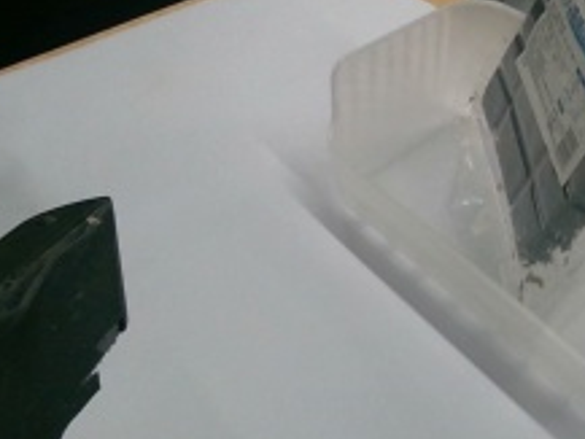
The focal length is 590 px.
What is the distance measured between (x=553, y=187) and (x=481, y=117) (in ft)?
0.385

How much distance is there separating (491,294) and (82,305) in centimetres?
23.4

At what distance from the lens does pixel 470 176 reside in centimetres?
37.1

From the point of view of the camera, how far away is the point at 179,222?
1.238 feet

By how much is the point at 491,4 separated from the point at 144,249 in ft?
0.867

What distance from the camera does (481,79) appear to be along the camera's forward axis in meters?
0.385

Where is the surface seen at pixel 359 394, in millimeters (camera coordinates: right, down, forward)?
(34, 88, 298)

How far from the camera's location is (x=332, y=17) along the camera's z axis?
1.691 ft

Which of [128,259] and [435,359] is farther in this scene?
[128,259]

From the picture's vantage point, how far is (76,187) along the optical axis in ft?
1.322

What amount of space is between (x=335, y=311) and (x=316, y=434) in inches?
2.66

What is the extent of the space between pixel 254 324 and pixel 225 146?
143 millimetres

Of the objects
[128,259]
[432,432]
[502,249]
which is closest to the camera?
[432,432]

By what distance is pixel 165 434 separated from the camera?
0.971 feet

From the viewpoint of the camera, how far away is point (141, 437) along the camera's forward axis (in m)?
0.296

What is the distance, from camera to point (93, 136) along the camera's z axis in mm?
433

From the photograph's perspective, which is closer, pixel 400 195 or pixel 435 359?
pixel 435 359

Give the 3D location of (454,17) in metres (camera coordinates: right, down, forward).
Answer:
(0.103, -0.129, 0.358)

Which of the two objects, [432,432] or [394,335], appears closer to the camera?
[432,432]

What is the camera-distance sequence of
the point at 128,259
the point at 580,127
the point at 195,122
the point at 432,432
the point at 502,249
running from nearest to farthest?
the point at 580,127 → the point at 432,432 → the point at 502,249 → the point at 128,259 → the point at 195,122

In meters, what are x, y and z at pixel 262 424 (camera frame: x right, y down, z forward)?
(-0.013, 0.099, 0.294)

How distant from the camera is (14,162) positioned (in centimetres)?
42.2

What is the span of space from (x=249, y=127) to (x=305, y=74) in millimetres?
74
